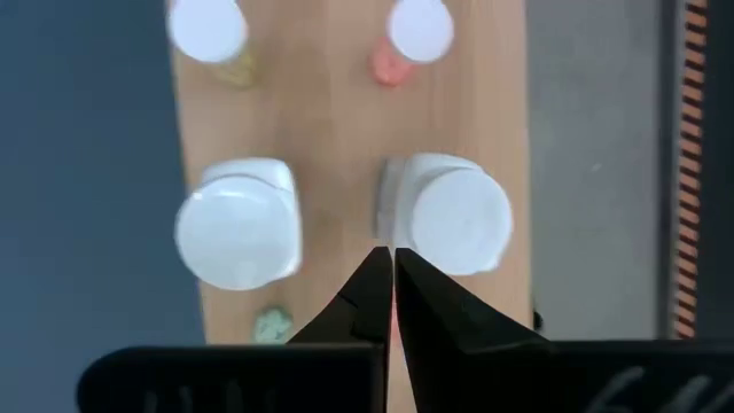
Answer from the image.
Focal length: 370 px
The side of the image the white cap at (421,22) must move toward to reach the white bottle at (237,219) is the left.
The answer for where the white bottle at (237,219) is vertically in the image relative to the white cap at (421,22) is down.
